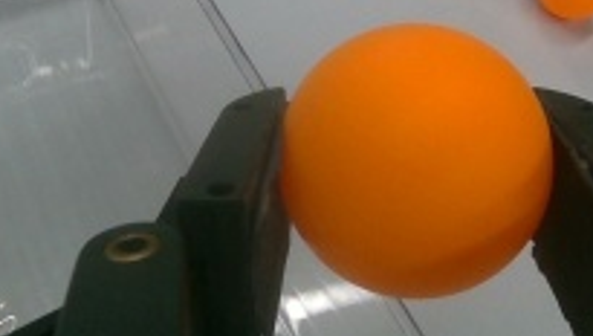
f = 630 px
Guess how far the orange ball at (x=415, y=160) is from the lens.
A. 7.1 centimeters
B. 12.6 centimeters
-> A
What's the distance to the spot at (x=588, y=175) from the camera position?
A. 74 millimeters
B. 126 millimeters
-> A
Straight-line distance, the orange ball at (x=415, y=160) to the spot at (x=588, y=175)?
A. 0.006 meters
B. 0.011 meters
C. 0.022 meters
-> C
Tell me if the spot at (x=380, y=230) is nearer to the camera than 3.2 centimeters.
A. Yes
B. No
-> B
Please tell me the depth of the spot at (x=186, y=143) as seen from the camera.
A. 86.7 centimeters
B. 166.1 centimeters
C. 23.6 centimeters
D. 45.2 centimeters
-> C
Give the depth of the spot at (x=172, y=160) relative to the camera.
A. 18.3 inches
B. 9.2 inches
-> B
